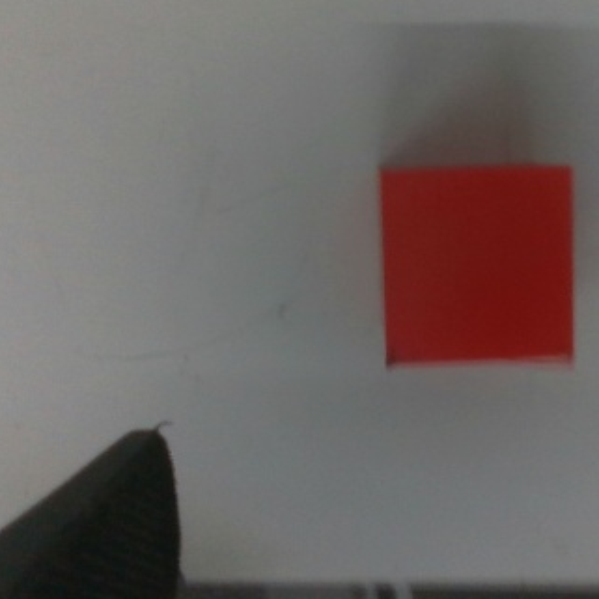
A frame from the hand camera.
Question: From the tips of the fingers, how far is it to the red cube?
A: 0.15 metres
B: 0.09 metres
Answer: B: 0.09 metres

